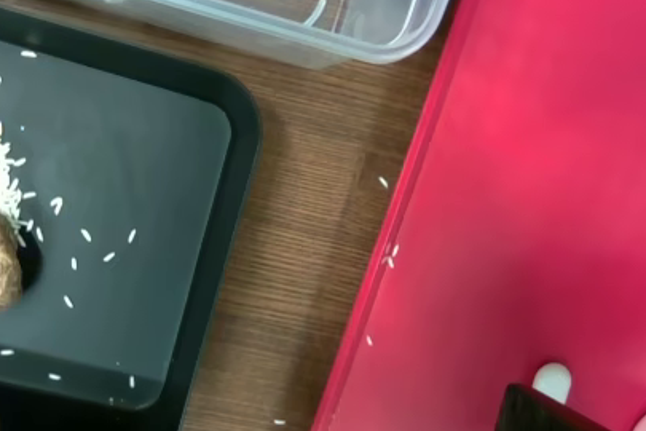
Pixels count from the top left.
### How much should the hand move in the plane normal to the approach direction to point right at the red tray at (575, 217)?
It's 18.1 cm right and 4.9 cm down in the gripper's frame.

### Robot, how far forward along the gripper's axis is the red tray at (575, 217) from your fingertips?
Close to 18.9 cm.

